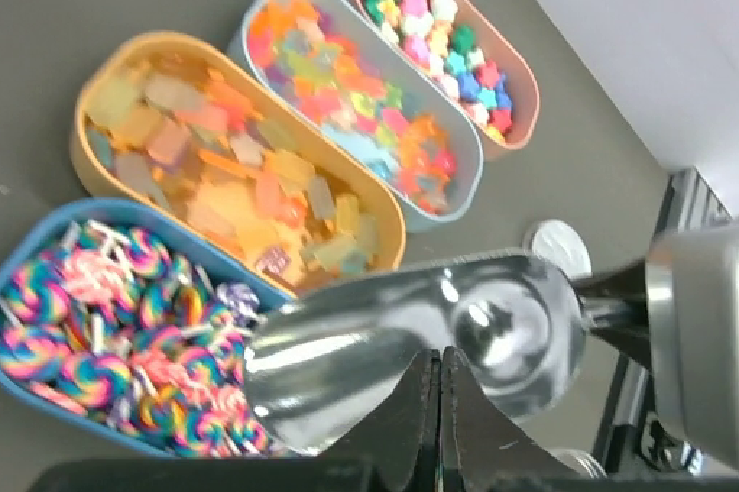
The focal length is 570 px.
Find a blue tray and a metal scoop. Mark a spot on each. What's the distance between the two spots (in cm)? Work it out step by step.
Blue tray: at (113, 210), depth ~ 27.3 cm
Metal scoop: at (329, 355), depth ~ 18.7 cm
Difference across the image ~ 13.6 cm
Depth difference = 27.3 - 18.7 = 8.6 cm
Distance = sqrt(difference across the image**2 + depth difference**2) = sqrt(13.6**2 + 8.6**2) = 16.1 cm
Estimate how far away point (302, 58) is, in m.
0.373
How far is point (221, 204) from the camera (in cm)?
33.5
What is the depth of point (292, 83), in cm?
36.6
